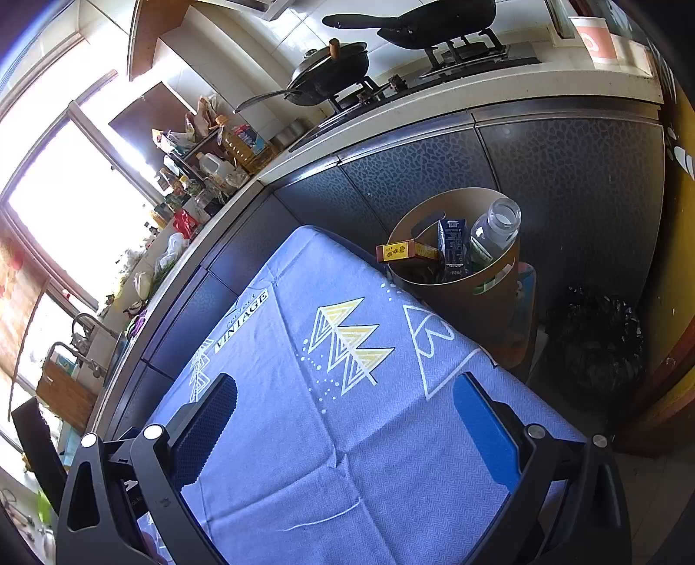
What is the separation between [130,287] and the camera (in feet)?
3.32

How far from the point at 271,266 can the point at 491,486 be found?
0.53m

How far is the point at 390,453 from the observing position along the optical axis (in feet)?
0.67

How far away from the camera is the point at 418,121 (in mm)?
402

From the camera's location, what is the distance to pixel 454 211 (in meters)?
0.44

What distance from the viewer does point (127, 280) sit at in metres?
1.00

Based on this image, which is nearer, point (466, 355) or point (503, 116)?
point (466, 355)

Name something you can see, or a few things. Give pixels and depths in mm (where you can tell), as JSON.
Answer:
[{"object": "clear bottle", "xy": [495, 230]}, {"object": "yellow box", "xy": [398, 251], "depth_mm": 348}, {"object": "dark carton", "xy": [454, 248], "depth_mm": 361}, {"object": "brown bin", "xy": [469, 300], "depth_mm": 325}]

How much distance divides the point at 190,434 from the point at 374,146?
61.6 centimetres

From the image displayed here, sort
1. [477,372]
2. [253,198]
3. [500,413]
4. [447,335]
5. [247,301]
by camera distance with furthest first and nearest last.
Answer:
[253,198], [247,301], [447,335], [477,372], [500,413]

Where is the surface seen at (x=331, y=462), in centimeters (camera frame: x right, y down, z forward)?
(-1.1, 16.1, 22.8)

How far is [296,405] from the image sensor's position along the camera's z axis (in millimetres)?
296

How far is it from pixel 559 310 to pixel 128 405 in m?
1.38

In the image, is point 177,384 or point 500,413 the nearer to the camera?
point 500,413

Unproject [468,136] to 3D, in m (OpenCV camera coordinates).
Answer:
(0.228, -0.297, 0.382)

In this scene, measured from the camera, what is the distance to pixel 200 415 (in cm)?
7.8

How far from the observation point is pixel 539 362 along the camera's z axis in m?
0.54

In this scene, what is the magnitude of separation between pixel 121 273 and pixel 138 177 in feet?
1.73
